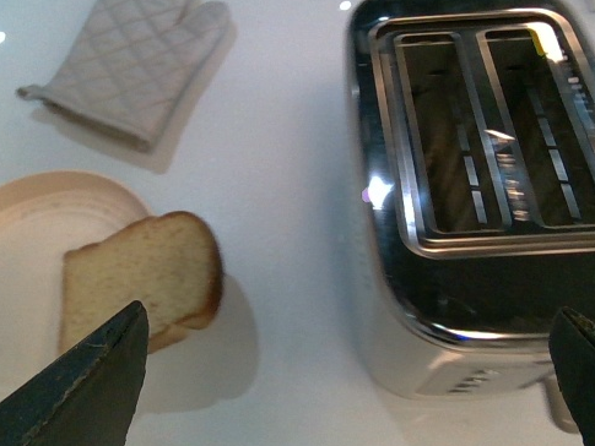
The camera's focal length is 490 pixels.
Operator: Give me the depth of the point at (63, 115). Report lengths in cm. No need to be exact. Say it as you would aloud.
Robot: fifty-three centimetres
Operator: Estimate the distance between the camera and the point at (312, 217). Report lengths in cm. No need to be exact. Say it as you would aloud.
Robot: forty-six centimetres
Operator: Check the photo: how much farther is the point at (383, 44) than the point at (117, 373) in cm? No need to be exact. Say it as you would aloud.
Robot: twenty-two centimetres
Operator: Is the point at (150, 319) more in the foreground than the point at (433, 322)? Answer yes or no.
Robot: no
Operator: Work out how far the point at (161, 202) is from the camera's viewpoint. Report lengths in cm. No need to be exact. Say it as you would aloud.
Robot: forty-eight centimetres
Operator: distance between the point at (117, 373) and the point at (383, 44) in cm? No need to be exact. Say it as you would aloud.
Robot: twenty-seven centimetres
